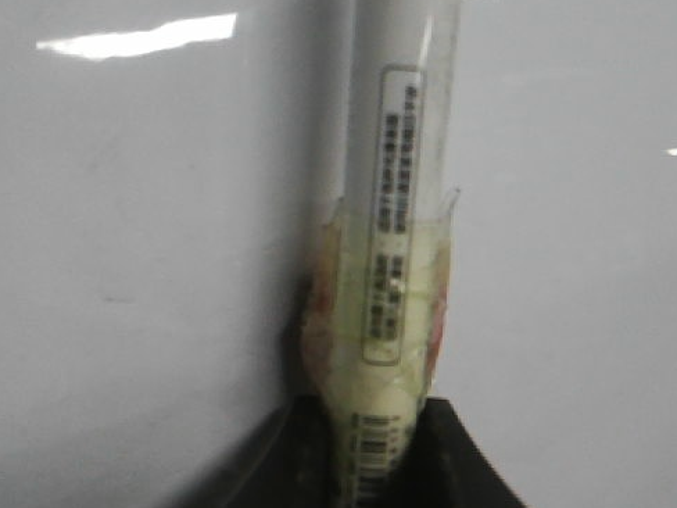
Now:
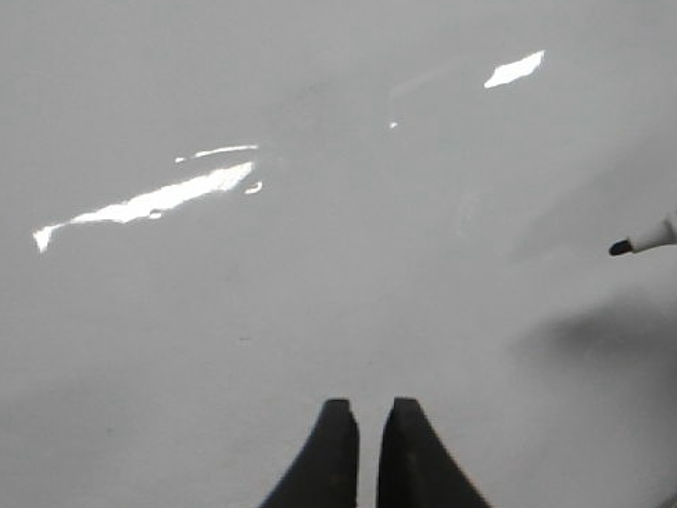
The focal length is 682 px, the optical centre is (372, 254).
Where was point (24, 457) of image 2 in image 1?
out of view
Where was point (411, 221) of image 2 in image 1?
[490, 106]
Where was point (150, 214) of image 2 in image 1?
out of view
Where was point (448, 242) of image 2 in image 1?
[546, 160]
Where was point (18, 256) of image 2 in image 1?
out of view
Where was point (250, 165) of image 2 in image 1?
out of view
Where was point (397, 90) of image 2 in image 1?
out of view
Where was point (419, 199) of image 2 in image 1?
[515, 64]
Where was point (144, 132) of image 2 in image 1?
out of view
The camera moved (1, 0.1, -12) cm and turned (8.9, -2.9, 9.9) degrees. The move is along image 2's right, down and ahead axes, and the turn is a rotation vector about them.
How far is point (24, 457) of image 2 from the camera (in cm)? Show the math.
In image 1: out of view, so can't triangulate
Estimated depth ≈ 18.5 cm
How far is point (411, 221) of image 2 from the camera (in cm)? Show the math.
In image 1: (490, 106)
Lens distortion: small
Corrected for the turn = (490, 106) rotated by (-8.9, 2.9, -9.9) degrees = (505, 192)
Shift in x = 505 - 411 = 94 px
Pixels from centre = 505 - 372 = 133 px
Depth = (focal length × move right - pixels from centre × move ahead) / shift = (682 × 1 - 133 × (-12)) / 94 = (682 - (-1596)) / 94 = 2278 / 94 = 24.2 cm
